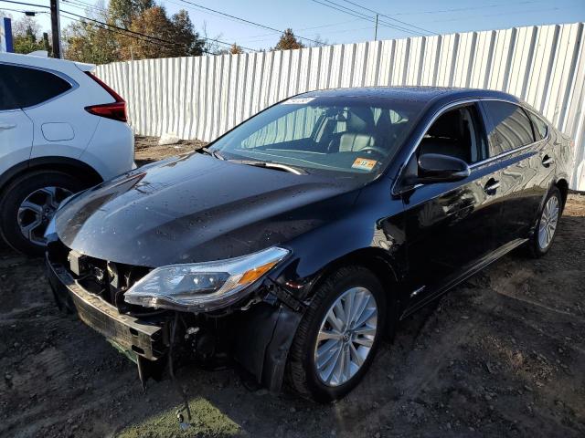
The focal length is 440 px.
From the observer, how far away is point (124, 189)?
2.70 meters

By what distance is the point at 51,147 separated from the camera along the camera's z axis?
152 inches

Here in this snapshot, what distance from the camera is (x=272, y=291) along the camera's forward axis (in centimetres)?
190

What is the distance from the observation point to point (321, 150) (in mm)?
3006

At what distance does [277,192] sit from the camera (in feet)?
7.87

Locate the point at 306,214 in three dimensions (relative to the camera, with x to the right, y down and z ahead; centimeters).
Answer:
(7, -2, 215)

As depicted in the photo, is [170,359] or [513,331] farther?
[513,331]

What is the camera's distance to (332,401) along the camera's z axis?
2.31 metres

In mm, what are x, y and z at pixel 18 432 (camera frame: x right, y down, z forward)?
(-1323, 1031, 2113)

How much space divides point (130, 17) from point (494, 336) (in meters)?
57.3

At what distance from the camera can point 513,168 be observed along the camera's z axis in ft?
11.4

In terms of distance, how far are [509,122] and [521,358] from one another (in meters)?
1.91

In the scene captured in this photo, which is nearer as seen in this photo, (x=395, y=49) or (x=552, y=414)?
(x=552, y=414)

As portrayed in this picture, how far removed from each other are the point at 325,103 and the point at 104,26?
176 feet

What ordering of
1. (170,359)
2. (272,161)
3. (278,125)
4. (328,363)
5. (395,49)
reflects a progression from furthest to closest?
(395,49)
(278,125)
(272,161)
(328,363)
(170,359)

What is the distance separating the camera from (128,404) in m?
2.32

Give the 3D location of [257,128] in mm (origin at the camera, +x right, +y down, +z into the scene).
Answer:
(-285, -736, 3539)

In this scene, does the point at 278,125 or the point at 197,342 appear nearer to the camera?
the point at 197,342

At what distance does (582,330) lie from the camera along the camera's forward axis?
10.4 ft

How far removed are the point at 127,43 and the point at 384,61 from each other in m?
46.4

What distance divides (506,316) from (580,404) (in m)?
0.95

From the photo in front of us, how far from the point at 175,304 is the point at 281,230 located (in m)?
0.57

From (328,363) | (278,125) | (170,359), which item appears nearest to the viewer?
(170,359)
